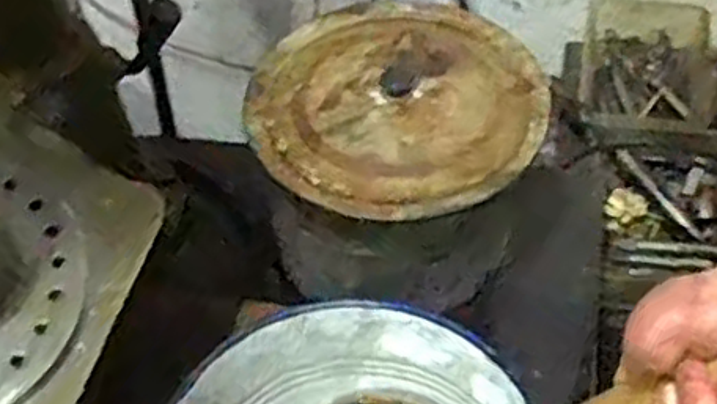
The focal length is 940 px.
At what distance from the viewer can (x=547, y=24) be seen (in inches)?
60.86

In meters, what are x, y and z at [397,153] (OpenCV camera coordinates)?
(0.032, -0.040, 0.759)

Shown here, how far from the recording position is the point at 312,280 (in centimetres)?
86.6

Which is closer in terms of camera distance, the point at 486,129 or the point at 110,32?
the point at 486,129

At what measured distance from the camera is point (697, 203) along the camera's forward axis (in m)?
1.177

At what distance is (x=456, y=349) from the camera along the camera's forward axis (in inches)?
23.95

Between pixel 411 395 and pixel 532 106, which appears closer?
pixel 411 395

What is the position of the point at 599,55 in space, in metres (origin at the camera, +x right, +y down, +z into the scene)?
(0.349, -0.211, 1.336)

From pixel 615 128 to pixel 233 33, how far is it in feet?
1.862

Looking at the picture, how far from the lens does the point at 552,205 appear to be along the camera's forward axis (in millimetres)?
1153

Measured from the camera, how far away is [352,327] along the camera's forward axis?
2.058 feet

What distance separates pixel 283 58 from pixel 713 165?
2.101 feet

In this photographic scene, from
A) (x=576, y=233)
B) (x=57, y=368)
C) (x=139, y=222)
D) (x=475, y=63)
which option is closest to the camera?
(x=57, y=368)

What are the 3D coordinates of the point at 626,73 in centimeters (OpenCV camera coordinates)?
(38.2, -18.4, 131.5)

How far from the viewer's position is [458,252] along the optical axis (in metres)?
0.853

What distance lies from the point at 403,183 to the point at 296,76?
169 millimetres

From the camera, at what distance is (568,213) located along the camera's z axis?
3.788ft

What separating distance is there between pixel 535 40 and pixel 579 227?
523mm

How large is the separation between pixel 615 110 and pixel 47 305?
2.944 ft

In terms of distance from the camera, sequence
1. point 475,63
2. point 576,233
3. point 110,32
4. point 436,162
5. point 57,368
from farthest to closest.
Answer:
point 110,32 > point 576,233 > point 475,63 > point 436,162 > point 57,368

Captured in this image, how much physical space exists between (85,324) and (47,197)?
3.94 inches

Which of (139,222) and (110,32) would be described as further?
(110,32)

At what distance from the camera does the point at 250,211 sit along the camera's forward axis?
975 mm
